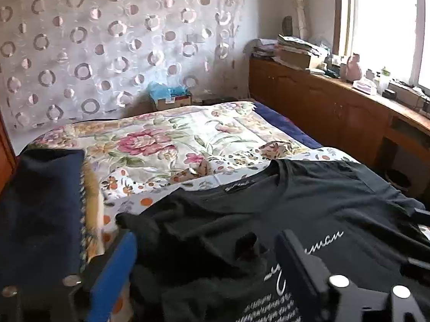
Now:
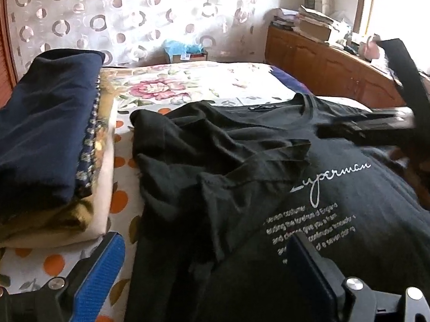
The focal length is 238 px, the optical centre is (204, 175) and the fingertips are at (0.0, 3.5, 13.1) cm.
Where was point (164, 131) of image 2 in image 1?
[144, 240]
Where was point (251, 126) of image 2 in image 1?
[225, 215]
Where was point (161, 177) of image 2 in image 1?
[144, 287]
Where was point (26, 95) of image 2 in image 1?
[20, 211]
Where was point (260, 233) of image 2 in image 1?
out of view
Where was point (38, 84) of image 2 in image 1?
[28, 203]
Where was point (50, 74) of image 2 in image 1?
[37, 191]
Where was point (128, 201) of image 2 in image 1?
[123, 304]
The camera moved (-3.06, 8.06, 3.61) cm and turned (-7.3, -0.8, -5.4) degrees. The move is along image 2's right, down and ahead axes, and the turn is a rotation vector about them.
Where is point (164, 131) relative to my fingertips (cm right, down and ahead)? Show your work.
Match in image 1: (144, 240)
Lens distortion: small
Corrected for the turn = (144, 240) rotated by (7.3, 0.8, 5.4) degrees = (145, 203)
Parallax in y = 203 - 131 = 72 px
Pixels from centre = 203 - 175 = 28 px
Depth = (focal length * move down - pixels from centre * move ahead) / parallax = (238 * 8.06 - 28 * 3.61) / 72 = (1918.28 - 101.08) / 72 = 1817.2 / 72 = 25.2 cm
Right of the camera: about -4.4 cm
Down from the camera: about -4.8 cm
Offset = (right, down, depth) - fingertips = (-4.4, -4.8, 25.2) - (0.0, 3.5, 13.1) = (-4.4, -8.3, 12.1) cm
Between the fingers? no
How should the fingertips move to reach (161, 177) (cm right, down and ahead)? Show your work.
Match in image 1: (144, 287)
Lens distortion: too large to triangulate
Estimated depth: about 20.8 cm
Right of the camera = (x - centre x) * depth / focal length = (161 - 204) * 20.8 / 238 = -3.8 cm
Down from the camera = (y - centre y) * depth / focal length = (177 - 175) * 20.8 / 238 = 0.2 cm
Offset = (right, down, depth) - fingertips = (-3.8, 0.2, 20.8) - (0.0, 3.5, 13.1) = (-3.8, -3.3, 7.7) cm
Between the fingers? no
